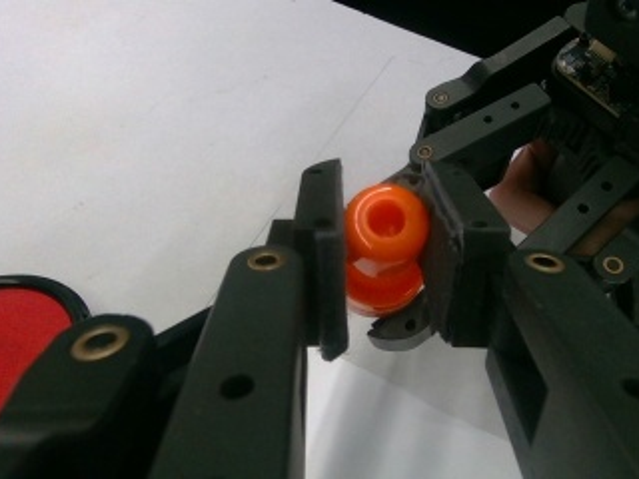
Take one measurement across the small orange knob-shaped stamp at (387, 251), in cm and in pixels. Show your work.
True span ≈ 3.1 cm
Edges: (387, 184), (387, 312)
Span in pixels = 312 - 184 = 128 px
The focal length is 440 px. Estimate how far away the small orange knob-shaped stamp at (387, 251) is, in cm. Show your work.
Distance = focal length × true span / span in pixels = 440 × 3.1 / 128 = 10.7 cm
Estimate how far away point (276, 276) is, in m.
0.072
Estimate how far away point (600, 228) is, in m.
0.125
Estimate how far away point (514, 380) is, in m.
0.076
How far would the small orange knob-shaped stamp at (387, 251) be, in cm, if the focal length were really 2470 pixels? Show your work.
Distance = focal length × true span / span in pixels = 2470 × 3.1 / 128 = 59.8 cm
